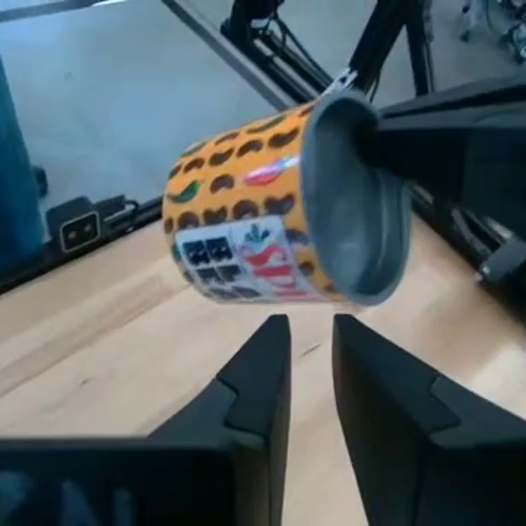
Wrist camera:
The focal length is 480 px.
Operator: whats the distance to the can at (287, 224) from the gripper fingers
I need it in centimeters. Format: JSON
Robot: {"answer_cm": 3.6}
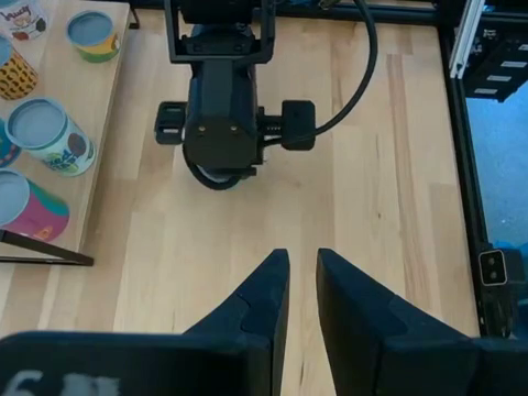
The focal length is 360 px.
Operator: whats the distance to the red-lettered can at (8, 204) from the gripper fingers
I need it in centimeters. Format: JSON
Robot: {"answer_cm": 37.5}
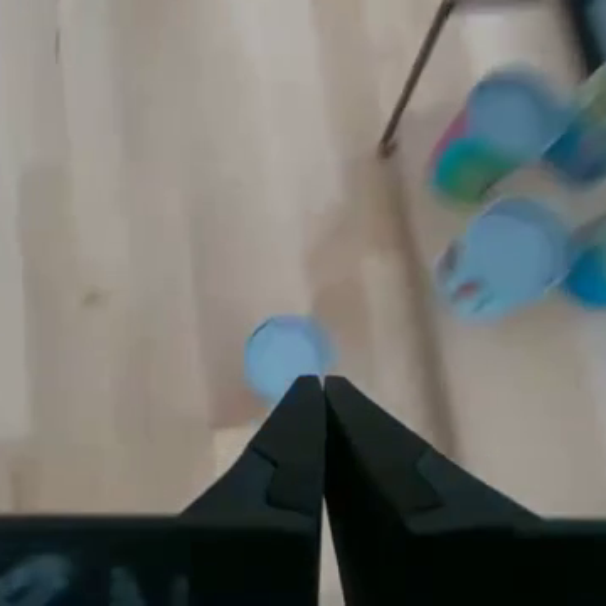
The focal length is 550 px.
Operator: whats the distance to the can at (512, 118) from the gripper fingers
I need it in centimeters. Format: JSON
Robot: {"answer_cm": 32.7}
